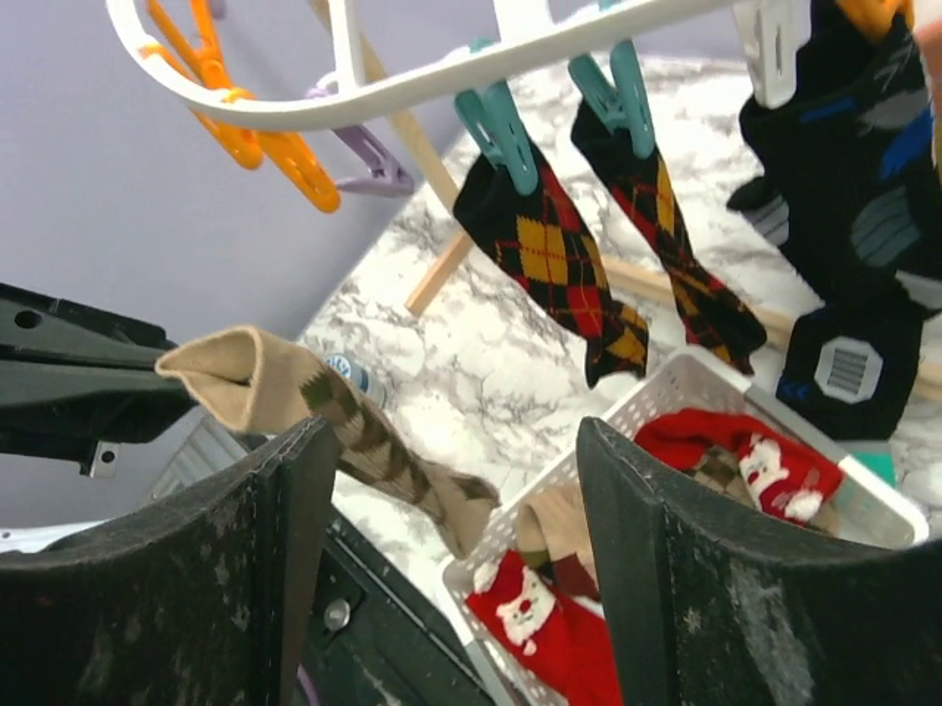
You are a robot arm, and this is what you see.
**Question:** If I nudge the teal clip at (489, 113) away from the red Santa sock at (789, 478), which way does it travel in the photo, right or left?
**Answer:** left

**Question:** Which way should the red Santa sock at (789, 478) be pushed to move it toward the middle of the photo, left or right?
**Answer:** left

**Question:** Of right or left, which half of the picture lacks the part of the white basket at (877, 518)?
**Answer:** left

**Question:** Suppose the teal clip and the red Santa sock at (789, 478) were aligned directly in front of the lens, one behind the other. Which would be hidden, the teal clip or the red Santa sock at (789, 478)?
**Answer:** the red Santa sock

